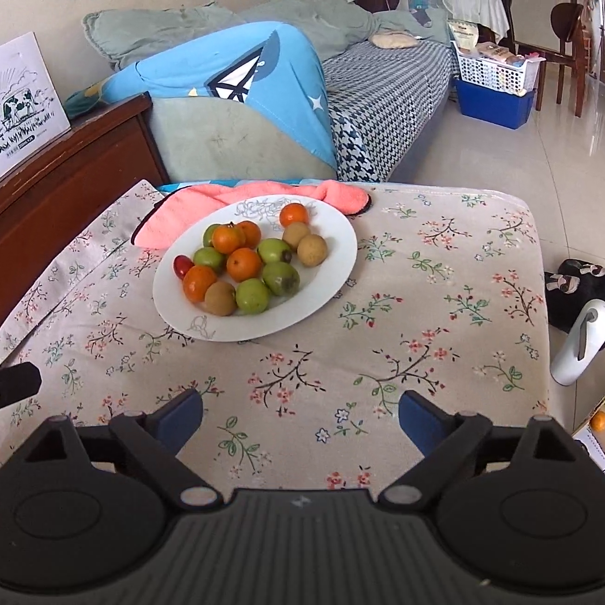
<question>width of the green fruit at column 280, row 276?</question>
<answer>0.032 m.</answer>
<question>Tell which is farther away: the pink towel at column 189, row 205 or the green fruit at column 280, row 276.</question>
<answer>The pink towel.</answer>
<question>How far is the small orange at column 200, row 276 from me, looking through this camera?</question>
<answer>0.302 m.</answer>
